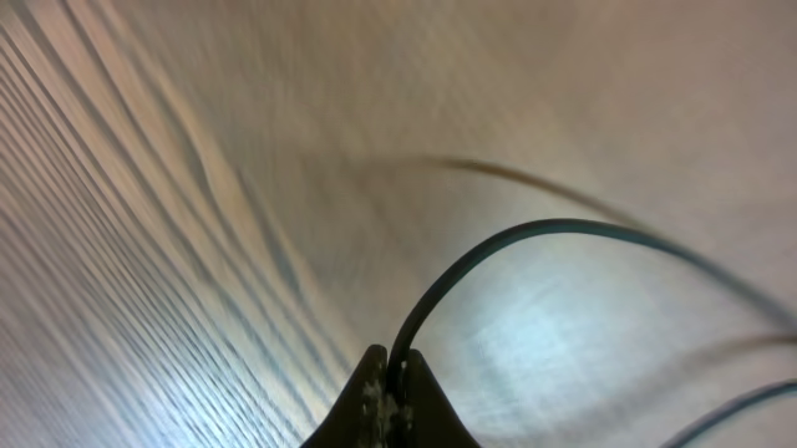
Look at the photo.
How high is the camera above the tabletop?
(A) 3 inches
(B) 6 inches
B

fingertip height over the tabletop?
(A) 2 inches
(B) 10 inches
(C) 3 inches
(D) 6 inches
A

